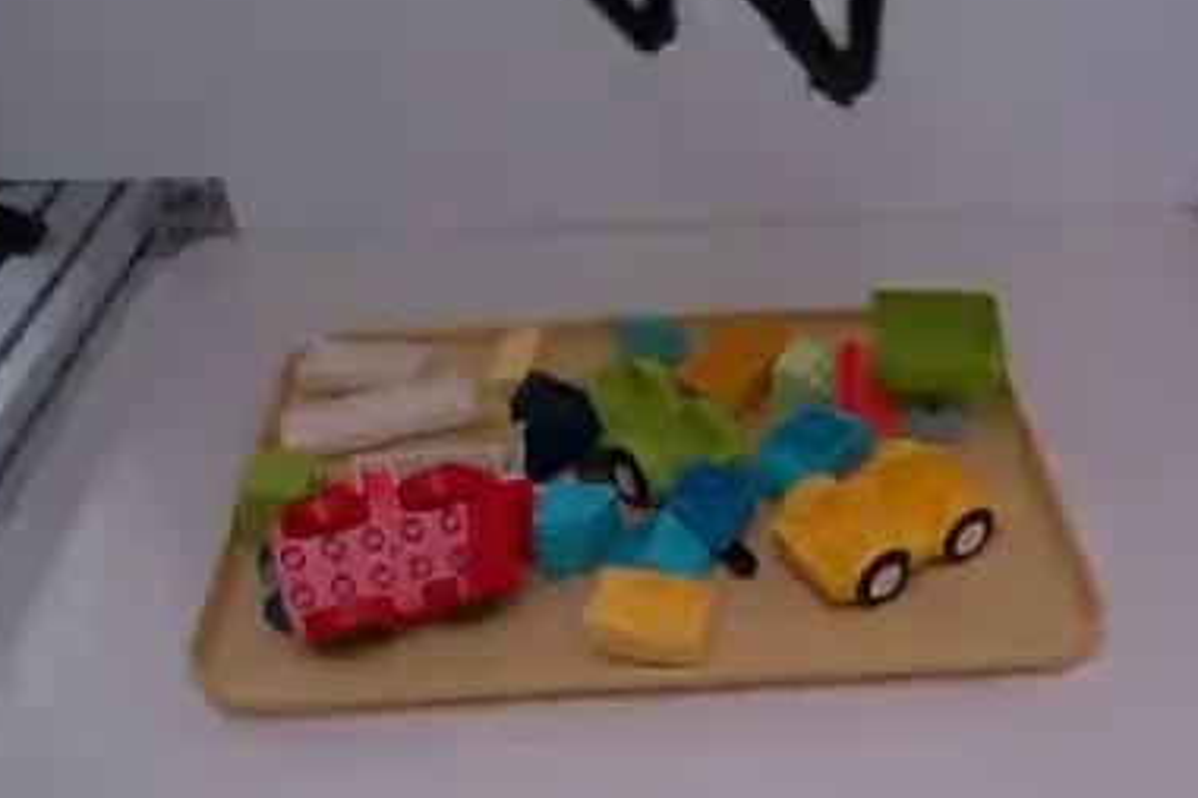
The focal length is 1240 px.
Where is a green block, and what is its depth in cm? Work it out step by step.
Location: (937, 342)
Opposite edges: (874, 343), (1000, 343)
Apparent size = 1000 − 874 = 126 px
Physical size ≈ 6.1 cm
Distance from the camera = focal length × physical size ÷ apparent size = 1240 × 6.1 ÷ 126 = 60.0 cm
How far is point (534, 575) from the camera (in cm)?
54.7
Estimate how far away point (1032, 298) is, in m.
0.722
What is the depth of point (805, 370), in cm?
61.7
